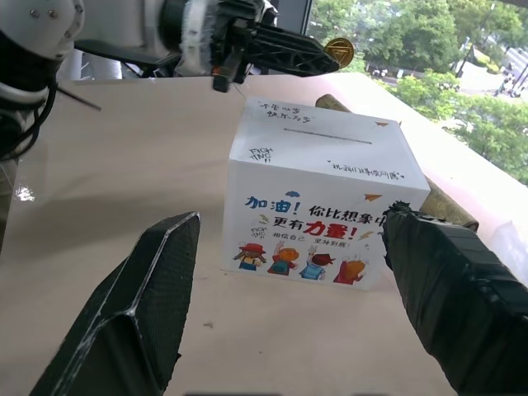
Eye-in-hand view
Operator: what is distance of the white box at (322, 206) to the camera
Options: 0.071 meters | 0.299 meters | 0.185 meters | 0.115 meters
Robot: 0.299 meters
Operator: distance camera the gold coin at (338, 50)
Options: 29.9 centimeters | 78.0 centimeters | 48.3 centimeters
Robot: 29.9 centimeters
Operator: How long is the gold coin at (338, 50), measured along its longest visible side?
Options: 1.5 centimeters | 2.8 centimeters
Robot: 2.8 centimeters
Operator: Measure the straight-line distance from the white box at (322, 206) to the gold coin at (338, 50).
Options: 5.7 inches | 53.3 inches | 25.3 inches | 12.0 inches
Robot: 5.7 inches
